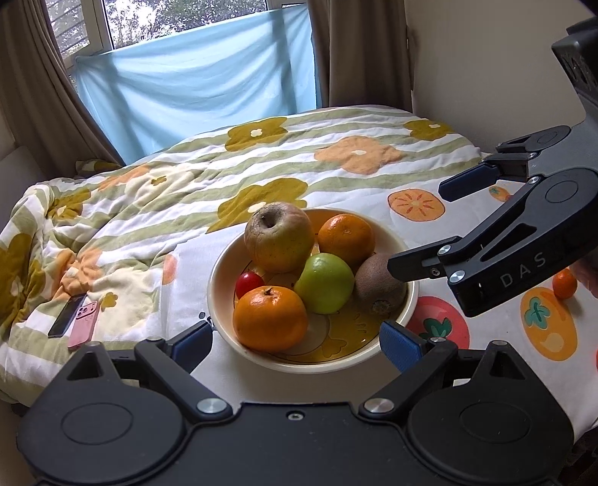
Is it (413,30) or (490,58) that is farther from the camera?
(413,30)

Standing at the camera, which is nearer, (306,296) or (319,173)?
(306,296)

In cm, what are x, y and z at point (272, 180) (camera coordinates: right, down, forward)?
(-7.5, -18.2, 80.7)

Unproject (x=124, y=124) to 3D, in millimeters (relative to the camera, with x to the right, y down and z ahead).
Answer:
(-956, -674, 1253)

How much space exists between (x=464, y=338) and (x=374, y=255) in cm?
12.0

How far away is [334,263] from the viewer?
0.245m

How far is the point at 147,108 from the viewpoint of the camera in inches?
49.41

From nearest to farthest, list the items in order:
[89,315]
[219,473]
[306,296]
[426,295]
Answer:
[219,473] < [306,296] < [426,295] < [89,315]

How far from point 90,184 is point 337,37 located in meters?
1.348

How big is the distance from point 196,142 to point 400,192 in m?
1.009

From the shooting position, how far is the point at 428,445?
1.68 inches

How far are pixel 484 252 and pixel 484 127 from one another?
1.228 m

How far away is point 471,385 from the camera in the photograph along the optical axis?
0.061m

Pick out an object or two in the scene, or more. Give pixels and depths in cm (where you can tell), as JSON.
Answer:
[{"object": "small red fruit", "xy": [249, 283]}, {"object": "brown kiwi", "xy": [380, 283], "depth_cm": 23.3}, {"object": "large yellowish apple", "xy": [279, 239], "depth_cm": 26.2}, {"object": "cream bowl", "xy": [220, 270], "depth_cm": 28.0}, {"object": "flowered quilt", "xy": [262, 163], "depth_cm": 91.0}, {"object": "green apple", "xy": [325, 283], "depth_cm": 23.3}]

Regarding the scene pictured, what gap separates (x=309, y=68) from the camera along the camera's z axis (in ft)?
4.567

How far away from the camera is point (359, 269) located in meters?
0.254

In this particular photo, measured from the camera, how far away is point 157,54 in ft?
3.589

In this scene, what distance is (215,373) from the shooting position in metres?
0.228
